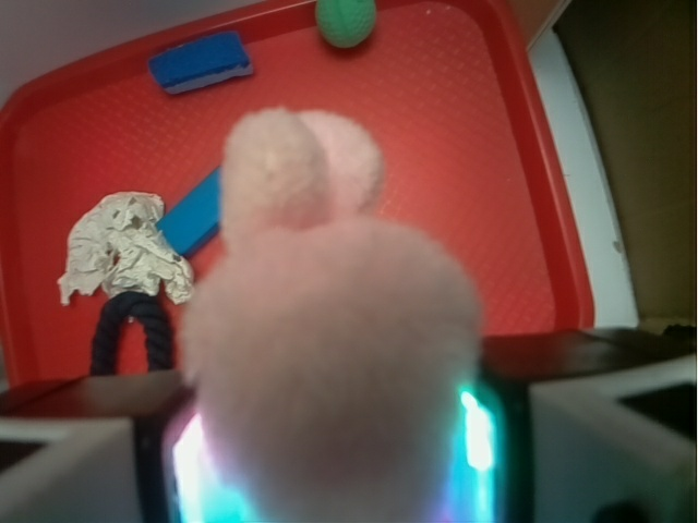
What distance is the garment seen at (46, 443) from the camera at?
Not in the image.

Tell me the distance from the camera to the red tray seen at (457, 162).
Around 9.2in.

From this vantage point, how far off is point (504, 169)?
Around 9.1in.

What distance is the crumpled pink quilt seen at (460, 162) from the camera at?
Crumpled pink quilt not visible.

